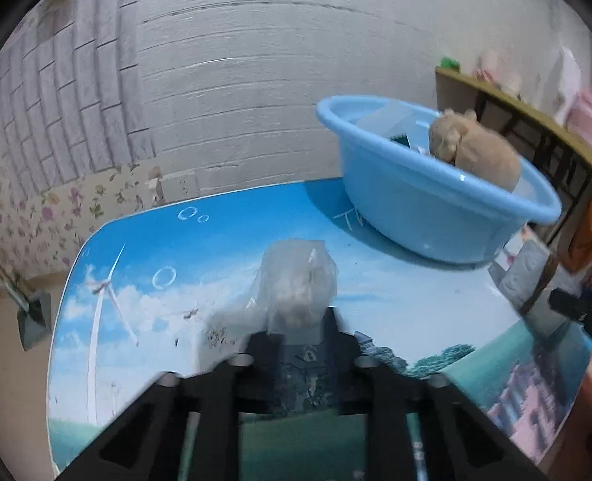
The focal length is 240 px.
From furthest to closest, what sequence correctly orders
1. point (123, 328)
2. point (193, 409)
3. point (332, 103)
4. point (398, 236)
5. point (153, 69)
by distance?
point (153, 69)
point (332, 103)
point (398, 236)
point (123, 328)
point (193, 409)

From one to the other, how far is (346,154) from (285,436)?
0.203m

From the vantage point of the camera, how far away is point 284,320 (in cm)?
10.6

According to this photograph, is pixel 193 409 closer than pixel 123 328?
Yes

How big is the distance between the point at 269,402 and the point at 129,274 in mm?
173

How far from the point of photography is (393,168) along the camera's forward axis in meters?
0.133

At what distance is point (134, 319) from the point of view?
141 millimetres

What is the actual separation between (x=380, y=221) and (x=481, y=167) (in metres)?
0.096

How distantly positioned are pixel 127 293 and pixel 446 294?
25.5 cm

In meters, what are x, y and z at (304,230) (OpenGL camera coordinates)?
(0.007, 0.009, -0.212)

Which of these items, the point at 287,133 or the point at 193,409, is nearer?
the point at 193,409

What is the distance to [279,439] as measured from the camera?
0.094m

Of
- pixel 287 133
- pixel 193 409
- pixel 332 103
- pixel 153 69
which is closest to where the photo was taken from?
pixel 193 409

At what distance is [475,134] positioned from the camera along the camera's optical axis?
11.0 centimetres

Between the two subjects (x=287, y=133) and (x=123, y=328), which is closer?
(x=123, y=328)

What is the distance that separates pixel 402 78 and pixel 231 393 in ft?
2.791

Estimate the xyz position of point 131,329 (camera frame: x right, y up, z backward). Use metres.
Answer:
(-0.117, -0.062, -0.134)

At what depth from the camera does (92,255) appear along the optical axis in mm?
184

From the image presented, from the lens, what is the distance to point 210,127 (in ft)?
1.916

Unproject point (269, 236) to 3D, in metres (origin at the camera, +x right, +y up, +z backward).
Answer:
(-0.023, 0.004, -0.205)

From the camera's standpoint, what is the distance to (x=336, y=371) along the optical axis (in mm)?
73

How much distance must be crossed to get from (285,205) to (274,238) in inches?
1.90

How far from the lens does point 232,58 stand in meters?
0.465
